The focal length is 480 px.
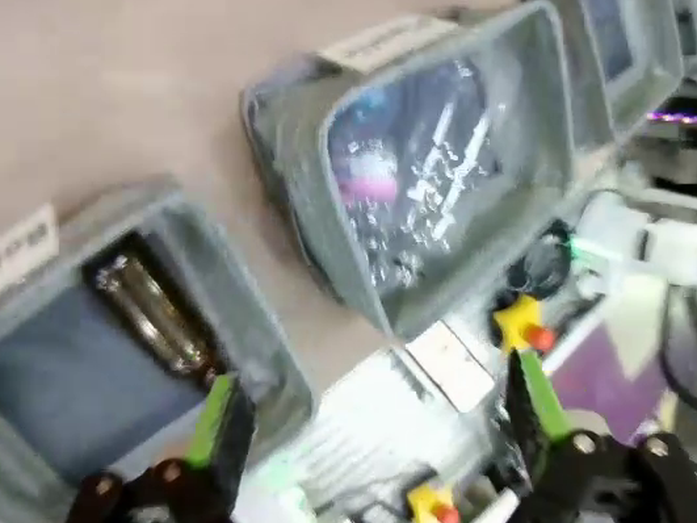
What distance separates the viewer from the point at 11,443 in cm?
31.6

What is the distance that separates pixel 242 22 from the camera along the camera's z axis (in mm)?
343

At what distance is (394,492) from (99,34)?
2.607 ft

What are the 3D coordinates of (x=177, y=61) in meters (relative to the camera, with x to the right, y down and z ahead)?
(-0.131, -0.153, 0.326)

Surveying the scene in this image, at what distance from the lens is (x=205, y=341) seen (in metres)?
0.348

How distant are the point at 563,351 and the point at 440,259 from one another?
20.66 inches

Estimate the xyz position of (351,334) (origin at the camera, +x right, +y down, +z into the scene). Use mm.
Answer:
(3, 74, 479)

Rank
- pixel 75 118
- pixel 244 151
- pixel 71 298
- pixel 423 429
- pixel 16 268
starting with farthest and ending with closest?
1. pixel 423 429
2. pixel 244 151
3. pixel 71 298
4. pixel 75 118
5. pixel 16 268

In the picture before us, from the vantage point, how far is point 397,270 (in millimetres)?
430

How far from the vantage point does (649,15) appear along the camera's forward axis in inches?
22.60

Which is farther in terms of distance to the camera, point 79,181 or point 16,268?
point 79,181

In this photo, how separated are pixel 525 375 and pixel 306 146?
0.210 m

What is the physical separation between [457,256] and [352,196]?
148mm

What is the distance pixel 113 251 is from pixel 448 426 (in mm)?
678

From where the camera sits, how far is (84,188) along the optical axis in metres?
0.316

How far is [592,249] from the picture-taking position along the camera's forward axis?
80.2cm

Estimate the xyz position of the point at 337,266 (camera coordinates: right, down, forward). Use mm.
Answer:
(-8, 3, 359)

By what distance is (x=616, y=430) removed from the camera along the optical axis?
35.60 inches

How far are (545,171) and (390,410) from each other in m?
0.432

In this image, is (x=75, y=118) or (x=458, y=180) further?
(x=458, y=180)

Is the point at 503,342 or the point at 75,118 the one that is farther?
the point at 503,342

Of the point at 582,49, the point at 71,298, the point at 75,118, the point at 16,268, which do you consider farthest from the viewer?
the point at 582,49

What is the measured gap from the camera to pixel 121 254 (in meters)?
0.299
